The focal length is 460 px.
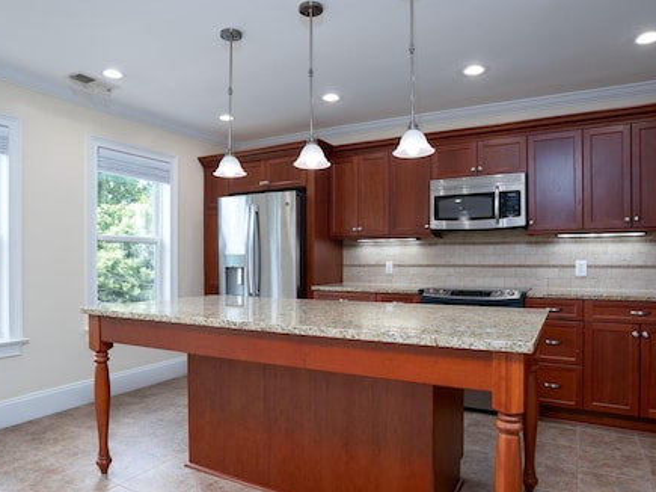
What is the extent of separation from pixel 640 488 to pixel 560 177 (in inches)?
84.1

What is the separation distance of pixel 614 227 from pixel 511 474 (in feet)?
8.41

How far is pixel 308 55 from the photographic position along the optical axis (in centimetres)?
302

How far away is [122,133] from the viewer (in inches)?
159

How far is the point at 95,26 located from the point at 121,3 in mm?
336

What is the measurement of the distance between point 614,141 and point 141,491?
3750 millimetres

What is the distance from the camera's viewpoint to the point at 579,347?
3234 mm

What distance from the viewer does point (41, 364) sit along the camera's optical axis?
3386 millimetres

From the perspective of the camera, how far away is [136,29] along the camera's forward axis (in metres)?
2.69

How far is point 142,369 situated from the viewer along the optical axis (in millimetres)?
4170

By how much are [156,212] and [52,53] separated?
68.9 inches

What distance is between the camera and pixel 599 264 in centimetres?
368

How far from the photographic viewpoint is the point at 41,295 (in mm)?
3410

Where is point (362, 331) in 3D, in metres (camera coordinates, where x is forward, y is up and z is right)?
(1.61, -0.30, 0.12)

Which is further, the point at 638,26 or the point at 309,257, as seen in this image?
the point at 309,257

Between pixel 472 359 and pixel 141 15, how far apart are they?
2435 mm

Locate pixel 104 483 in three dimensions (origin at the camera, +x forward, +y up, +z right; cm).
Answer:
(232, -122, -115)

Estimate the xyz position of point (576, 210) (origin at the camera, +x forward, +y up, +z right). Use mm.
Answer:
(3502, 260, 1854)

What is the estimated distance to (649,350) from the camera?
306cm

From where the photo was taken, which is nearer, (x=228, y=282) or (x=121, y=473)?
(x=121, y=473)

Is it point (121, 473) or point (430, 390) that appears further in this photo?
point (121, 473)

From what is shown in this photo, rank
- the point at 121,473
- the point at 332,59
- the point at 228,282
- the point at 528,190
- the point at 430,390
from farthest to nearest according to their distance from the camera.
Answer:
the point at 228,282, the point at 528,190, the point at 332,59, the point at 121,473, the point at 430,390

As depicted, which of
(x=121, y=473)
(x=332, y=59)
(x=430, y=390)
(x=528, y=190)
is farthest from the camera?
(x=528, y=190)
